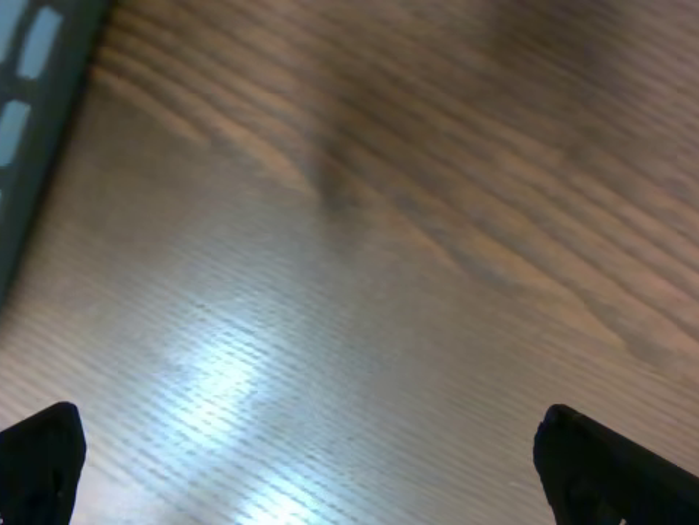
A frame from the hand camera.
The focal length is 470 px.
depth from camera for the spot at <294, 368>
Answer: 23.6 centimetres
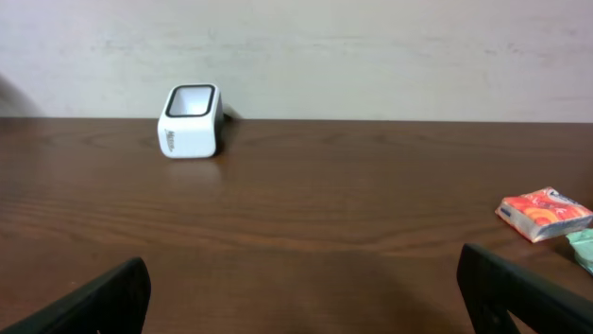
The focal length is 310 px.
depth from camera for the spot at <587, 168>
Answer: 44.3 centimetres
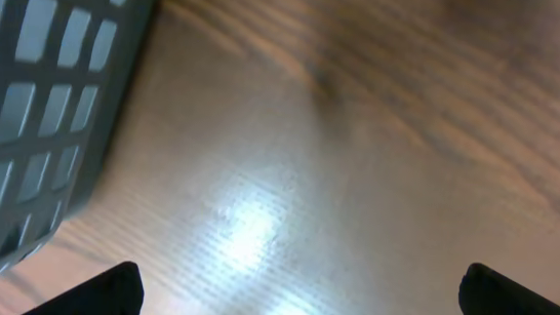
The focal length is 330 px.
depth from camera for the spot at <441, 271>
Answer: 22.0 centimetres
